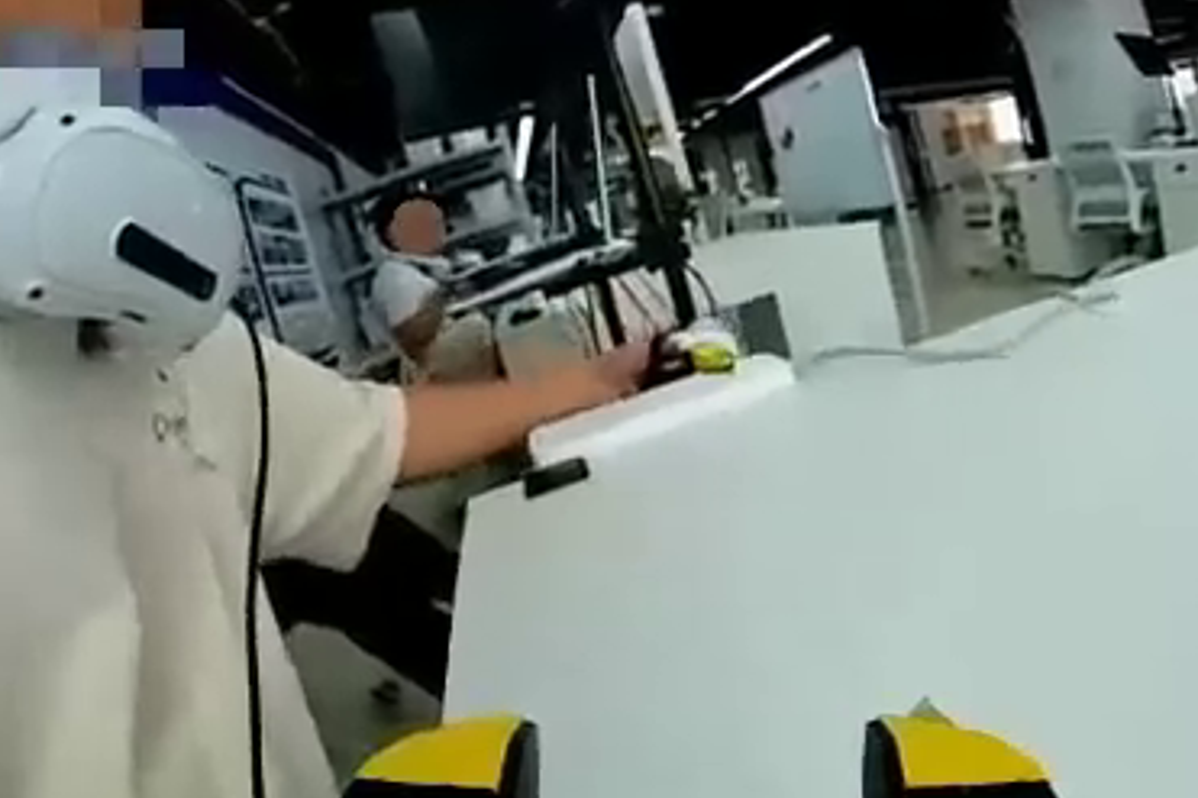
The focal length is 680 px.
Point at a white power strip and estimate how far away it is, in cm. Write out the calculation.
Location: (695, 399)
Edges: (530, 455), (791, 368)
Apparent size = √((791 − 530)² + (455 − 368)²) = 275 px
Physical size ≈ 22.9 cm
Distance = focal length × physical size ÷ apparent size = 680 × 22.9 ÷ 275 = 56.6 cm
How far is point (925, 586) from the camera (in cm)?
25.5
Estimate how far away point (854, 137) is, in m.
2.29
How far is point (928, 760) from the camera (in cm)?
8.5
